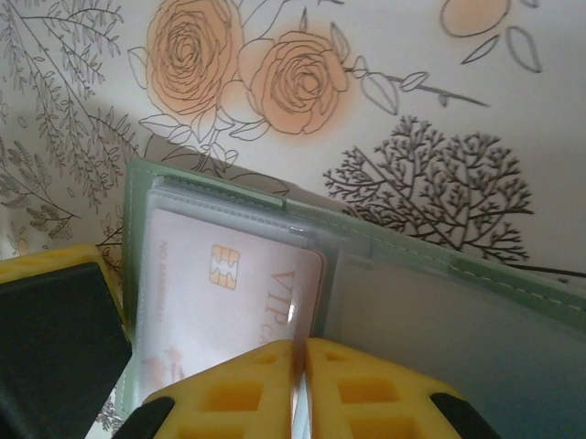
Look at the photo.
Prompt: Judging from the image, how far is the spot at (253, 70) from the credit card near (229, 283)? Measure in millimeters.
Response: It comes to 62 millimetres.

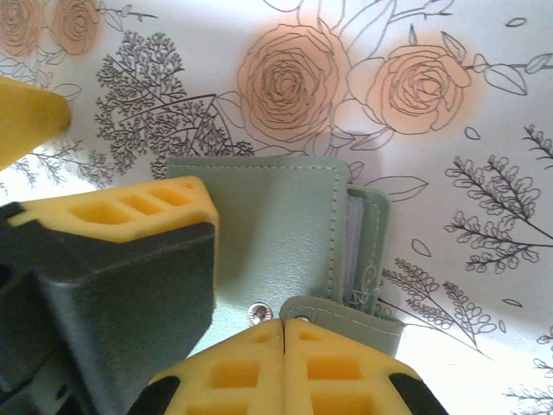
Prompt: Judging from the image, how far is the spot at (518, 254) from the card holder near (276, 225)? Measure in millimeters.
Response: It comes to 71 millimetres.

